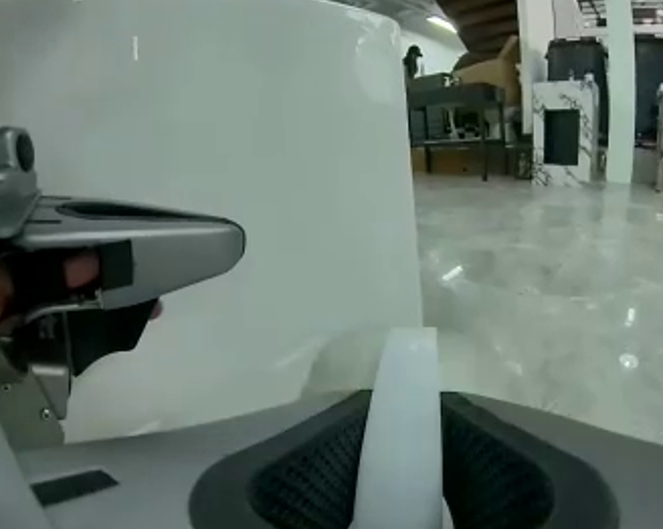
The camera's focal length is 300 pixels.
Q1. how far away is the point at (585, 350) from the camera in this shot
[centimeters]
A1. 45.4 cm

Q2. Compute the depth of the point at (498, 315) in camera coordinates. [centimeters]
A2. 63.3 cm

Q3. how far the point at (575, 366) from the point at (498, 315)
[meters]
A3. 0.221 m

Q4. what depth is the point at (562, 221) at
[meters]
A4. 1.130 m

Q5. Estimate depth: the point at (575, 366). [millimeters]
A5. 431 mm

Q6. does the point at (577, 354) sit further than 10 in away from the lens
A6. yes

